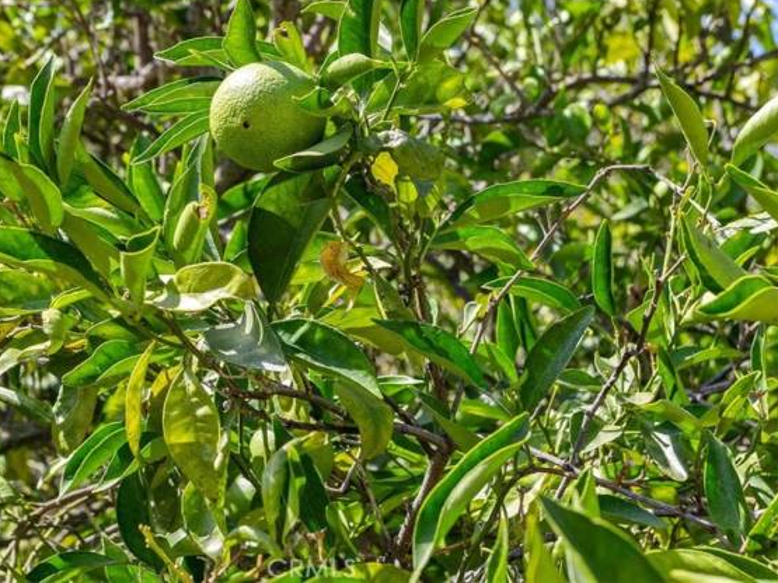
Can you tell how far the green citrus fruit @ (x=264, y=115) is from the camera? Estimated at 88.8 centimetres.
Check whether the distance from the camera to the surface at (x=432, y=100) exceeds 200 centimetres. Nope
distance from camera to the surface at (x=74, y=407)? The surface at (x=74, y=407) sits about 94.8 centimetres away.
